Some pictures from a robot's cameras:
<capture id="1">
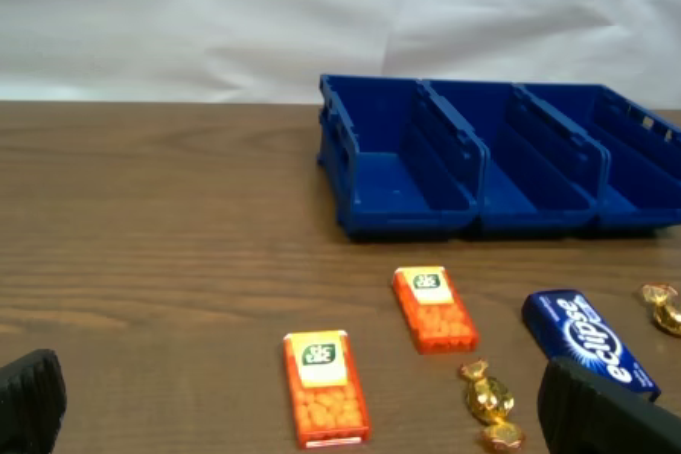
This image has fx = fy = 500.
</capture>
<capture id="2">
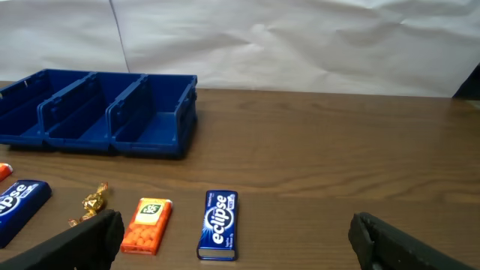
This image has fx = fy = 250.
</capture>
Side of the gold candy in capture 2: left.
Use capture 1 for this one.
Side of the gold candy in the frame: right.
